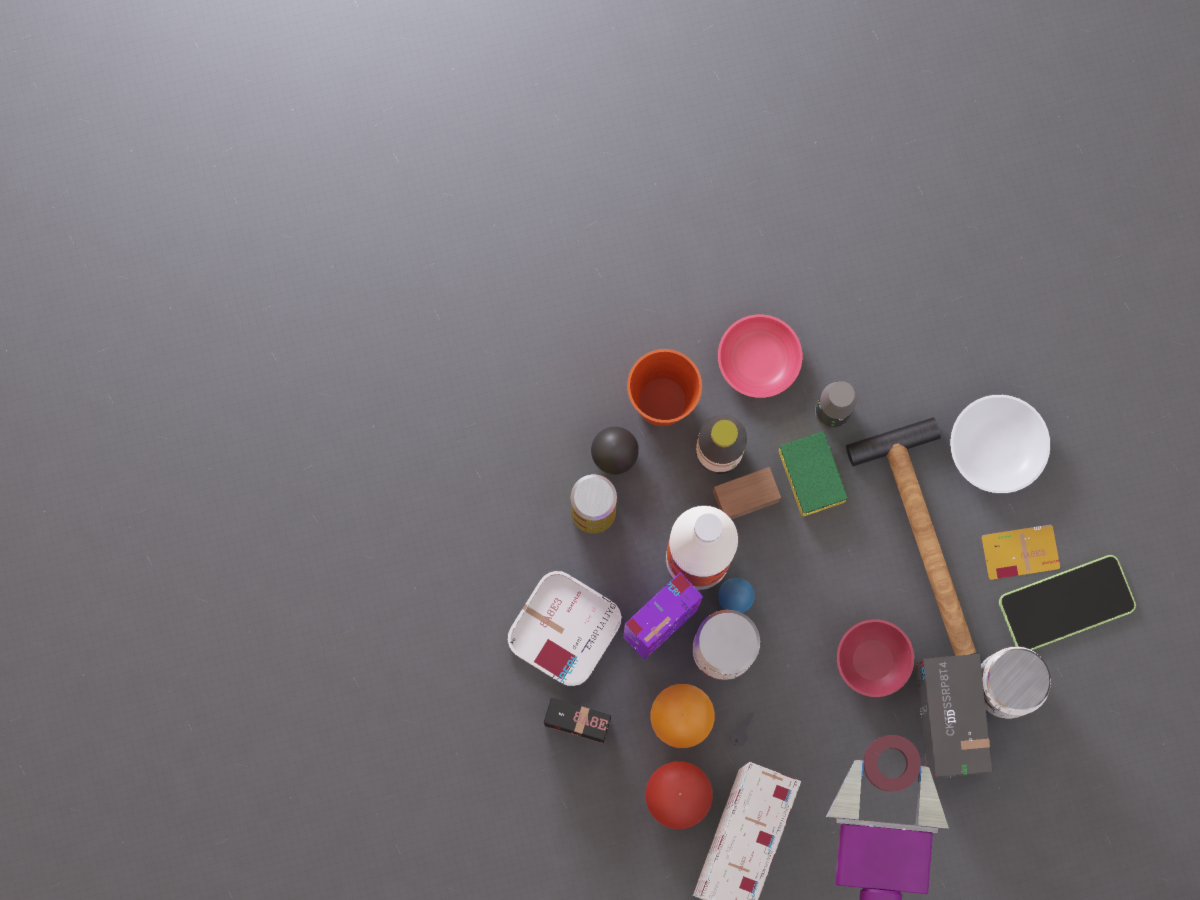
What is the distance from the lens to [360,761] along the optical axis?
10.664ft

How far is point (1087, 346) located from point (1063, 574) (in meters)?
0.28

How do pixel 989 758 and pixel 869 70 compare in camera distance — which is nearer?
pixel 989 758

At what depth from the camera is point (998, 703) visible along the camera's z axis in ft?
10.40

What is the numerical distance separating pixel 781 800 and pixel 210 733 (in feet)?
2.29

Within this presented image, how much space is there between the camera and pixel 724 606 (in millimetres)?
3249

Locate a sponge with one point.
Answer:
(812, 474)

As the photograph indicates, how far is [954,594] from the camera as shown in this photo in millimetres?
3261

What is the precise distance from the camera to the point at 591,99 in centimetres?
337.2

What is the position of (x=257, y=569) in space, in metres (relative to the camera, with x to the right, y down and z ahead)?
(-0.407, 0.142, 3.284)

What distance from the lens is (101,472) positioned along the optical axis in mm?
3301

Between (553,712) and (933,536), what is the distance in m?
0.50

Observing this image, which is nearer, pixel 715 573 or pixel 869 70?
pixel 715 573

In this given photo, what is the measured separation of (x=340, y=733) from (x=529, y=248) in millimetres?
624

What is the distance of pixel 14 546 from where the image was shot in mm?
3287

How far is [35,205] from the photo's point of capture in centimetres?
335.0

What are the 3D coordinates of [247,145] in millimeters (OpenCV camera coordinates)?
(-429, -370, 3362)
